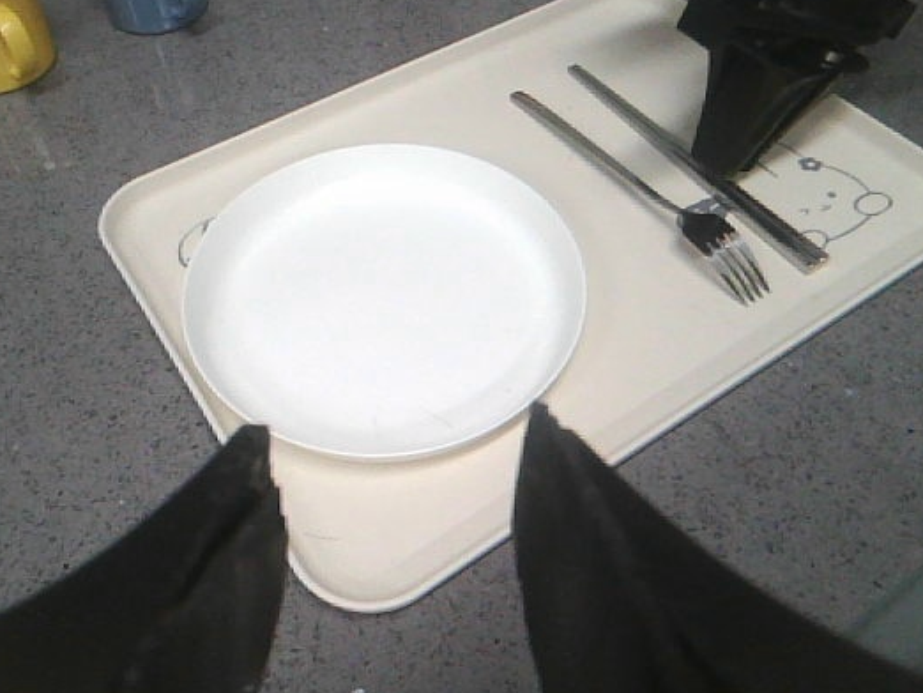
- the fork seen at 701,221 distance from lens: 16.3 in
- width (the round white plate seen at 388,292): 7.1 in
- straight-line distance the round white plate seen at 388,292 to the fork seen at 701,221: 6.0 in
